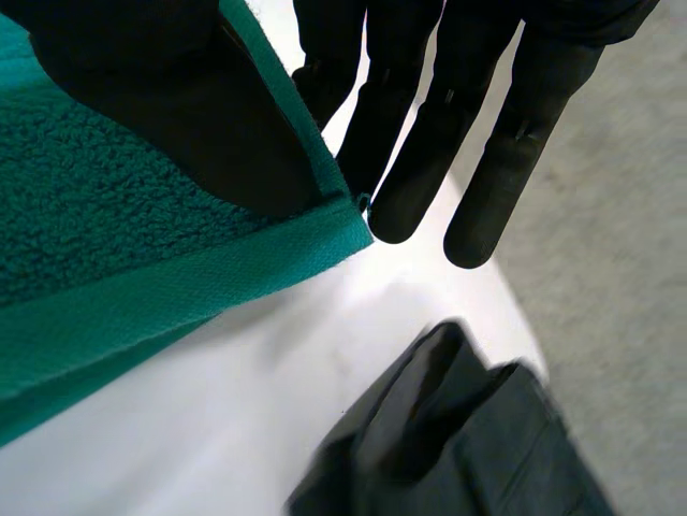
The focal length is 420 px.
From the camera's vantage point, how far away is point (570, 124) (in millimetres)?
483

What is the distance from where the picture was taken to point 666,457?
547 mm

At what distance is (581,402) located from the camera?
0.578 metres

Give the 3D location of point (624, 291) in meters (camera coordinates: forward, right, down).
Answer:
(0.511, 0.346, 0.045)

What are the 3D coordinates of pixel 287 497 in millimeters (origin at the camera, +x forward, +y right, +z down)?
(181, -23, 104)

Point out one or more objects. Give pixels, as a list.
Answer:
- towel (108, 247)

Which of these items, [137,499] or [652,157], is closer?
[137,499]

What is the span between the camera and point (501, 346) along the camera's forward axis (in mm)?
461

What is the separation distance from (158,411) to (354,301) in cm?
14.5

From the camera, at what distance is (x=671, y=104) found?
43.6 cm

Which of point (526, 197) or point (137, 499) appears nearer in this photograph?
point (137, 499)

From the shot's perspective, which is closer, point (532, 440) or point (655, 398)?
point (532, 440)

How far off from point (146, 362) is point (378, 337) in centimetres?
15.8

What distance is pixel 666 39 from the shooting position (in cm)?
42.2

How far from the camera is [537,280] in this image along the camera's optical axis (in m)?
0.555

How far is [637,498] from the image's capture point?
1.913ft

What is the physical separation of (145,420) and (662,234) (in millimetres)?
549

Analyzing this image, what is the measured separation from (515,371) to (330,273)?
0.431 feet
